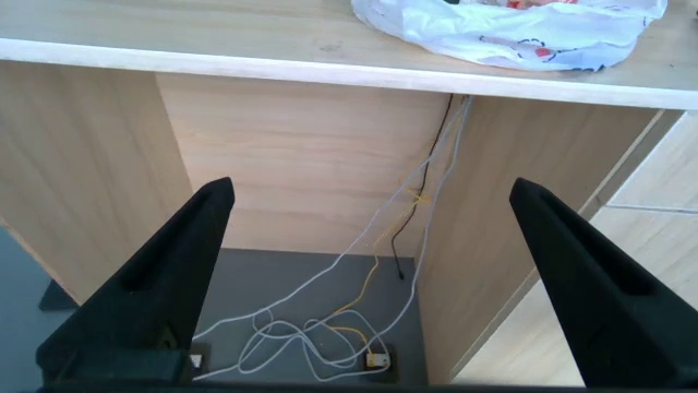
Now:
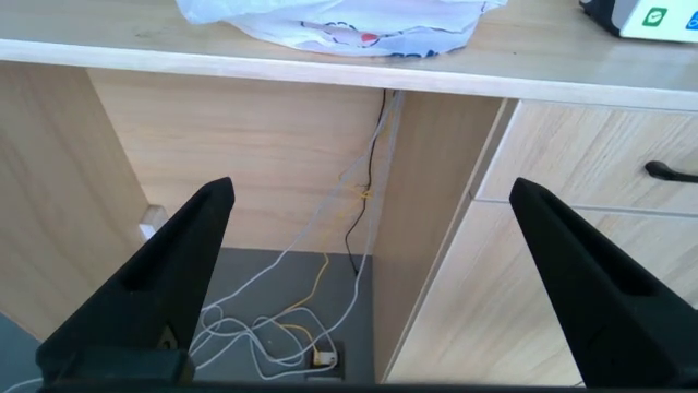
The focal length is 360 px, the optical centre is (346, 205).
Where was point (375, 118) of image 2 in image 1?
[437, 124]
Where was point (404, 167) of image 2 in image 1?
[476, 172]
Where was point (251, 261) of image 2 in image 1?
[295, 264]
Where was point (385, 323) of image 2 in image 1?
[447, 325]
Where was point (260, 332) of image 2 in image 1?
[311, 334]
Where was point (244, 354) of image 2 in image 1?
[299, 356]
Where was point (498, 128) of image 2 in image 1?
[649, 139]
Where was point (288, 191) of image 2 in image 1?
[341, 195]
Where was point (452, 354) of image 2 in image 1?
[526, 354]
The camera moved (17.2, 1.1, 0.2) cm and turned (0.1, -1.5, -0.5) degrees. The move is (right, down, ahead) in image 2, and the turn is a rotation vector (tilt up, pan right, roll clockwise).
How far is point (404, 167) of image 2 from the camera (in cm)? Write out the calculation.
Same point in image 1: (476, 172)
Lens distortion: small
With the camera's turn undone = (476, 172) rotated by (-0.1, 1.5, 0.5) degrees = (487, 173)
Parallax in x = 487 - 404 = 83 px
Pixels from centre = 487 - 346 = 141 px
Depth = (focal length · move right - pixels from centre · move ahead) / parallax = (360 · 17.2 - 141 · 0.2) / 83 = (6192 - 28.2) / 83 = 6163.8 / 83 = 74.3 cm
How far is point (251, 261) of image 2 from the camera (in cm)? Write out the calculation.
Same point in image 1: (295, 264)
Lens distortion: small
With the camera's turn undone = (295, 264) rotated by (-0.1, 1.5, 0.5) degrees = (304, 264)
Parallax in x = 304 - 251 = 53 px
Pixels from centre = 304 - 346 = -42 px
Depth = (focal length · move right - pixels from centre · move ahead) / parallax = (360 · 17.2 - (-42) · 0.2) / 53 = (6192 - (-8.4)) / 53 = 6200.4 / 53 = 117.0 cm
